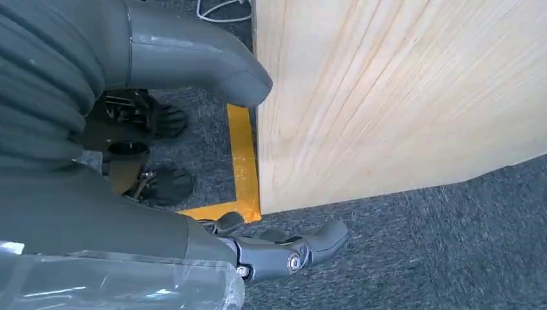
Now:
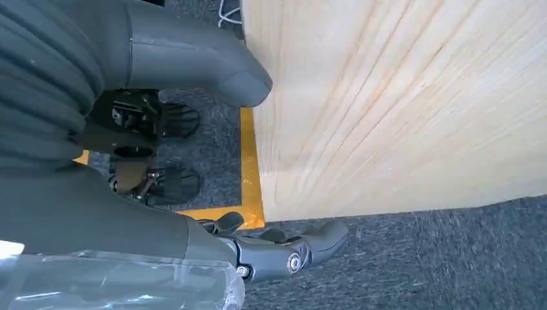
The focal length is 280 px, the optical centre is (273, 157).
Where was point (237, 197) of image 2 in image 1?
[231, 192]
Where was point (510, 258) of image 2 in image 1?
[497, 226]
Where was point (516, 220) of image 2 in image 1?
[499, 191]
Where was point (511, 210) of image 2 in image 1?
[494, 181]
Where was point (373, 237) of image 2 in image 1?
[367, 220]
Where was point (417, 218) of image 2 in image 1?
[408, 197]
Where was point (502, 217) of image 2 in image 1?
[486, 189]
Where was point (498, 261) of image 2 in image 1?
[486, 230]
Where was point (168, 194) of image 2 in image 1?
[162, 195]
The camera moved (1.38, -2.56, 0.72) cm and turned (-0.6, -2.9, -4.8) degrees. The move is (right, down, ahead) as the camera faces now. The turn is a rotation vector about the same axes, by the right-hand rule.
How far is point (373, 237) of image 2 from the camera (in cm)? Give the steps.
In image 1: (367, 220)
Lens distortion: small
Without the rotation = (367, 220) rotated by (0.6, 2.9, 4.8) degrees = (377, 226)
Disparity in y = 226 − 237 = -11 px
Pixels from centre = 226 − 157 = 69 px
Depth = (focal length × move down − pixels from centre × move ahead) / disparity = (280 × (-2.56) − 69 × 0.72) / (-11) = (-716.8 − 49.68) / (-11) = -766.48 / (-11) = 69.7 cm
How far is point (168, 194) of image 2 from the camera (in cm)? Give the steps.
In image 1: (162, 195)
Lens distortion: small
Without the rotation = (162, 195) rotated by (0.6, 2.9, 4.8) degrees = (176, 183)
Disparity in y = 183 − 194 = -11 px
Pixels from centre = 183 − 157 = 26 px
Depth = (focal length × move down − pixels from centre × move ahead) / disparity = (280 × (-2.56) − 26 × 0.72) / (-11) = (-716.8 − 18.72) / (-11) = -735.52 / (-11) = 66.9 cm
